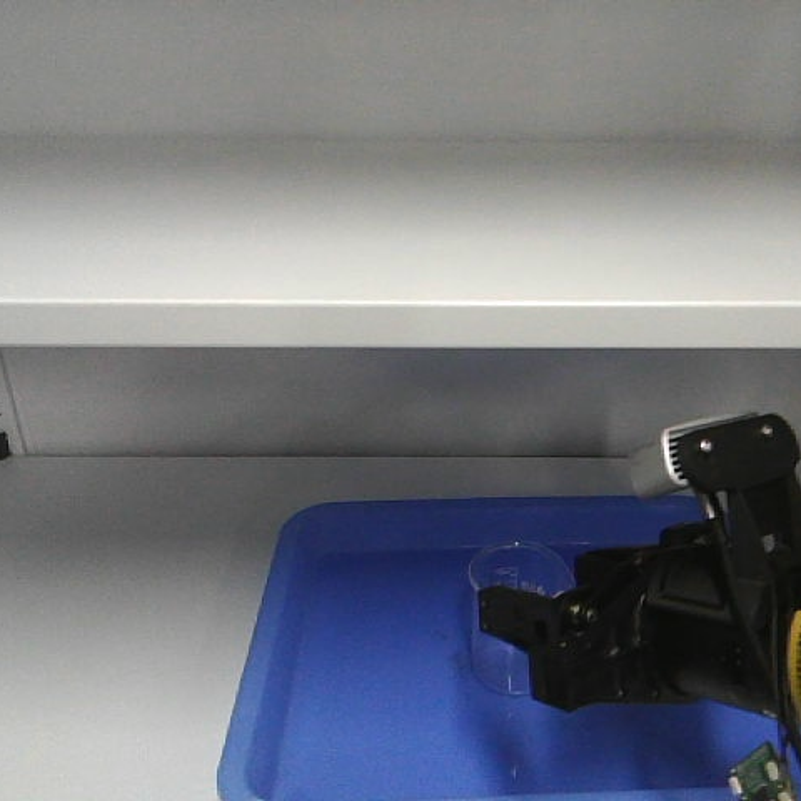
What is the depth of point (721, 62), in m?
0.616
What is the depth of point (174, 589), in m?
0.583
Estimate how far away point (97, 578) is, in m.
0.591
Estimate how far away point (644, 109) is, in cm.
63.0
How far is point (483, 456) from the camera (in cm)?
75.1
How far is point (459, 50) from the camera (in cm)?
61.0
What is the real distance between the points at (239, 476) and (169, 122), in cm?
29.3
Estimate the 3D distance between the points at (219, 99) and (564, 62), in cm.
26.3
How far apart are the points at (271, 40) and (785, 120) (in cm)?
39.5
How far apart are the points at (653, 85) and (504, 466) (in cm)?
33.4
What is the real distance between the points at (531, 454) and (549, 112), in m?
0.296
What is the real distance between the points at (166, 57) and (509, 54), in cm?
25.6
